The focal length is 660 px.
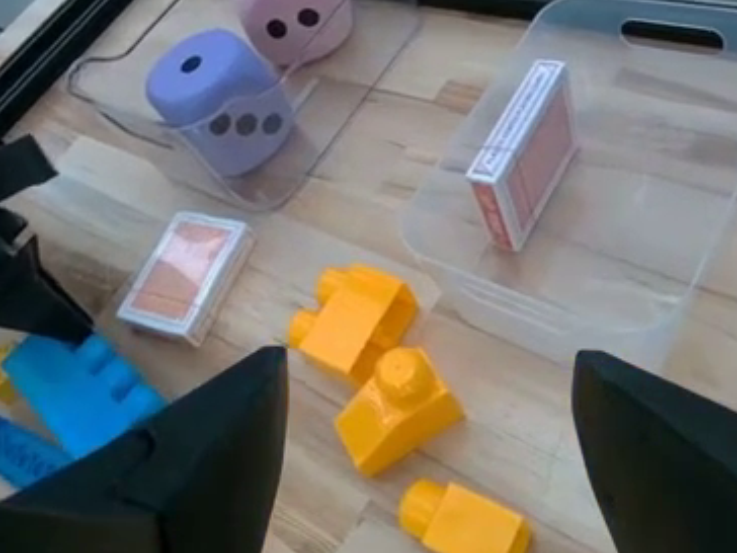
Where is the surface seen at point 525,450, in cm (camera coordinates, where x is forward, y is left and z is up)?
(33.9, -8.0, -8.9)

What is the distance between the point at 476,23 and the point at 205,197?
25.7cm

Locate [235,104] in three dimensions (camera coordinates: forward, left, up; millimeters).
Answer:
(463, 94, 122)

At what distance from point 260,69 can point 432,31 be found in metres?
0.15

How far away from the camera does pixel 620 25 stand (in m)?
0.38

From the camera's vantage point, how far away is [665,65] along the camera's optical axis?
435 mm

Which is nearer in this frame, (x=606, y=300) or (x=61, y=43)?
(x=606, y=300)

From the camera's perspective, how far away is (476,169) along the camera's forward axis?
352mm

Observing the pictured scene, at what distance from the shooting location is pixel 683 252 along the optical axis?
0.36m

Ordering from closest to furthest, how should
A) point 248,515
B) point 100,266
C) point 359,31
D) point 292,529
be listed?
point 248,515 → point 292,529 → point 100,266 → point 359,31

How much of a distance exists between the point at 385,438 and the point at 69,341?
0.793ft

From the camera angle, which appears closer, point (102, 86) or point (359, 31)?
point (359, 31)

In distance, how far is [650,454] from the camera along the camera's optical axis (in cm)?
8.2

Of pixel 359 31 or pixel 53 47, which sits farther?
pixel 53 47

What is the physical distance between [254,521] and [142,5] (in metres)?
0.75

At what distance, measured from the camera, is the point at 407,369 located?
1.051ft

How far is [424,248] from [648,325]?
0.14 metres

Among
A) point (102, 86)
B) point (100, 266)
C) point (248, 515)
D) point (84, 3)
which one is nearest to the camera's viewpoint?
point (248, 515)

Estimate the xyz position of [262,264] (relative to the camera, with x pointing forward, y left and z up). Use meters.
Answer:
(0.463, 0.075, 0.009)

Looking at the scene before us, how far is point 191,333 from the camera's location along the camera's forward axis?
0.43 meters

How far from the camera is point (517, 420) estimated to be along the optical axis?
13.69 inches

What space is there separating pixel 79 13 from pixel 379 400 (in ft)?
2.06

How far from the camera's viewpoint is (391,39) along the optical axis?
1.775ft
